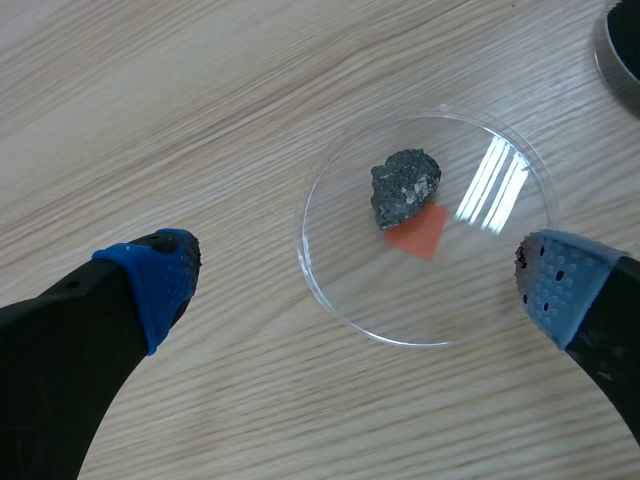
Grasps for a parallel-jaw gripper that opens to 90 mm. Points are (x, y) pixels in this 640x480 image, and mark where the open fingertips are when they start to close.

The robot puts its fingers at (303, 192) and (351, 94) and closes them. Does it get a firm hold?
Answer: No

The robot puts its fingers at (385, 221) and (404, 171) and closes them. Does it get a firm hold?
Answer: No

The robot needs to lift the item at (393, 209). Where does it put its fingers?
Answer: [[378, 155], [435, 243]]

